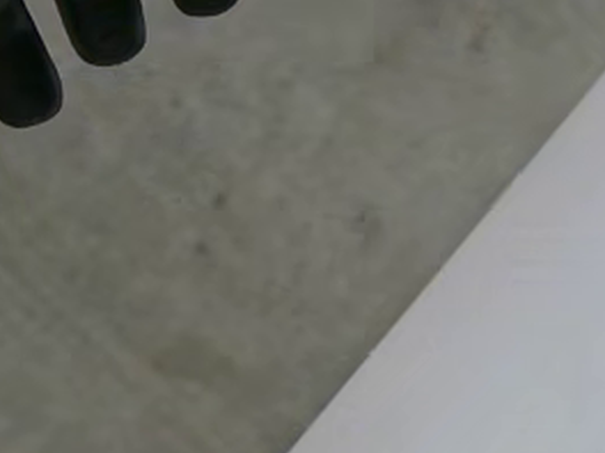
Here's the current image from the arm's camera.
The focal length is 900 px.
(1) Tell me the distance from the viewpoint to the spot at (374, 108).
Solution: That's 29.7 in.
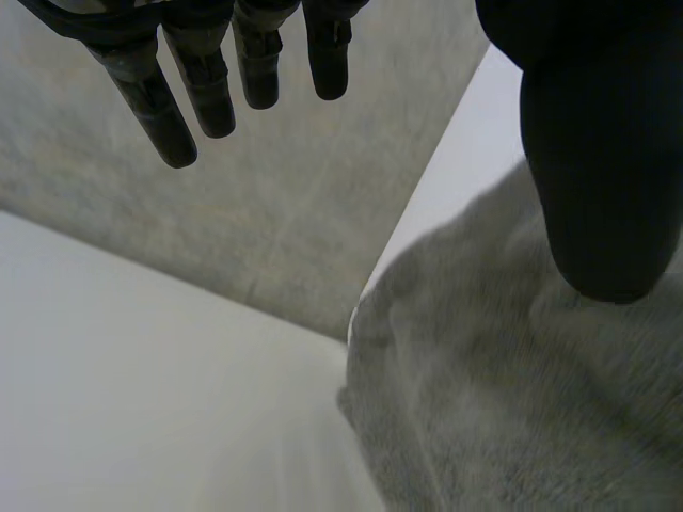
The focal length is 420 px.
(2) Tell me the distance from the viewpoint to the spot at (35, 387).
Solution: That's 10.6 in.
